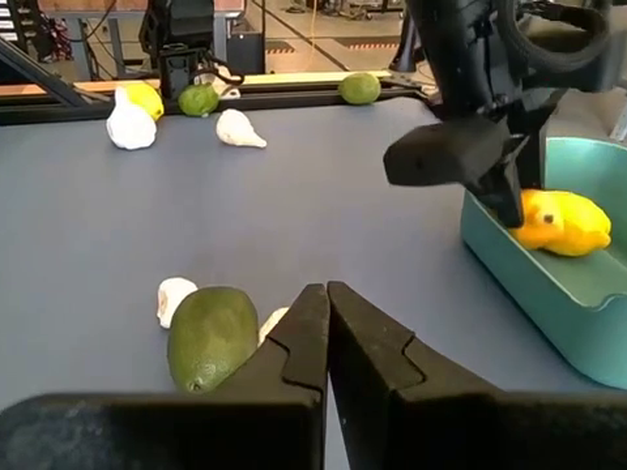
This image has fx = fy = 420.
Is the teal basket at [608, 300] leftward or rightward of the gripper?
right
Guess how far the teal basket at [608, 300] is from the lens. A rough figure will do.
22 cm
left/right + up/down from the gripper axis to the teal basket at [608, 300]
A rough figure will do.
16 cm to the right, 6 cm down
